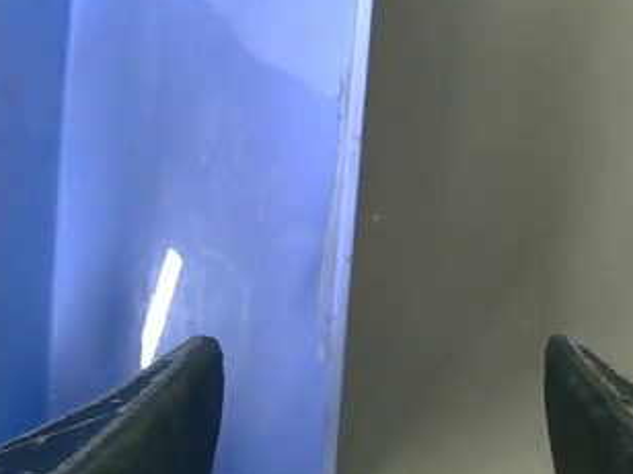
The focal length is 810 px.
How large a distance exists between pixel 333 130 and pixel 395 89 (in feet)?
0.059

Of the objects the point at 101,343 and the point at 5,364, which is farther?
the point at 101,343

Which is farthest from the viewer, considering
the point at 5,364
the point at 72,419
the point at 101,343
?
the point at 101,343

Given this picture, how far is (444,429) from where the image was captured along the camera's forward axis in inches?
7.64

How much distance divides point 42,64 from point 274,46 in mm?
52

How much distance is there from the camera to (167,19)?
19.9 centimetres

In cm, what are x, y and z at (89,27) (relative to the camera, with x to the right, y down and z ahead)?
(-5.4, -5.1, 20.1)

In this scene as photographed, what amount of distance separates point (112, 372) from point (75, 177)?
4.8 cm

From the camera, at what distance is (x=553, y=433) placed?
0.138 m

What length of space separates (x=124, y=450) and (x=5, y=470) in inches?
0.55

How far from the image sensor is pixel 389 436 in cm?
19.6

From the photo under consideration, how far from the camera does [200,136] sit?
7.78 inches

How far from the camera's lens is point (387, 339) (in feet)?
0.641

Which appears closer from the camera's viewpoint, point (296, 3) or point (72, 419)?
point (72, 419)

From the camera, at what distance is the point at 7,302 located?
0.590 feet

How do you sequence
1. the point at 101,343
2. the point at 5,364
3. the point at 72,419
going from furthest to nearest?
1. the point at 101,343
2. the point at 5,364
3. the point at 72,419

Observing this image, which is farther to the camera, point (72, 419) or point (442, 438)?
point (442, 438)

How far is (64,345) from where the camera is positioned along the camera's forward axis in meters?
0.203

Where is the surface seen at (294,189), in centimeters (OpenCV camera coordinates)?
(-0.5, -1.1, 19.5)

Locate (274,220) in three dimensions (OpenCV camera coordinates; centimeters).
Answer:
(-1.0, -0.4, 19.6)

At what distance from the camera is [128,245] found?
0.201 m

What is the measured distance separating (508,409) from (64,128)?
0.418 ft

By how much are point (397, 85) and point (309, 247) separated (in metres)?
0.044
